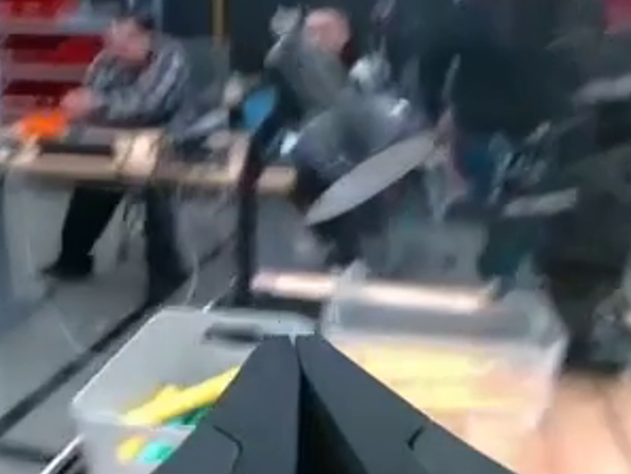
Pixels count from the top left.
What's the z-distance of the spot at [192, 383] from the camera (mm)? A rough figure will do.
610
does the spot at [175, 296] sit closer to the lens than the spot at [540, 228] does
Answer yes or no.
No.
Need to know if the spot at [300, 370] is further from the camera than the spot at [374, 470]. Answer yes or no.
Yes.
Depth estimate for the spot at [175, 413], please. Give it in mm. A rough figure will do.
549
I'd like the distance from the camera to the spot at [281, 120]. Give it in mm. A rough figure will do.
618
So how far is the spot at [300, 370] from the spot at [175, 296] (mm)? A rough figure will do.
3022
